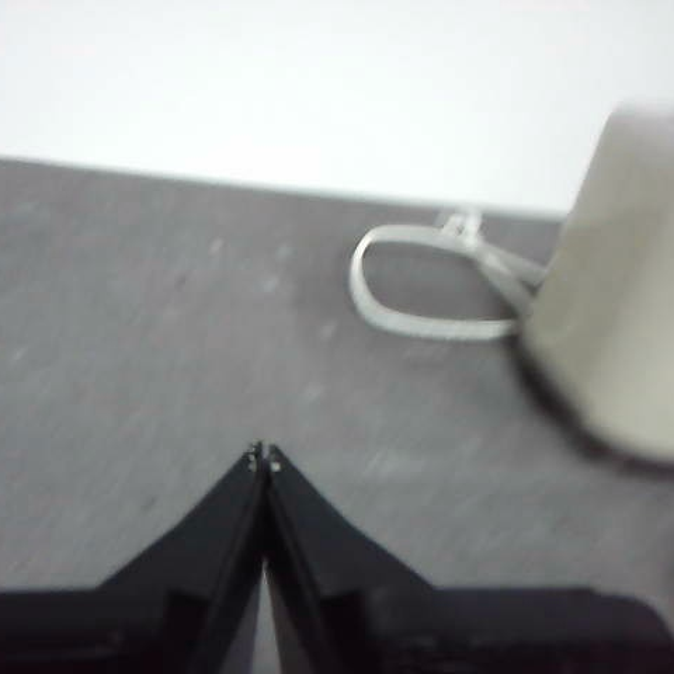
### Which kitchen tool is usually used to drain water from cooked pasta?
A colander

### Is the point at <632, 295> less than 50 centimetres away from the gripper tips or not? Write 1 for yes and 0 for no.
1

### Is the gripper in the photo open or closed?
Closed, with its tips together

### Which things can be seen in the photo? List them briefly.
Dark gripper, grey surface, pale looped cord or strap, cream object, white background

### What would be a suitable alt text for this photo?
A blurry wrist-camera view of a dark gripper over a grey surface, with a pale looped cord or strap beside a cream-coloured object.

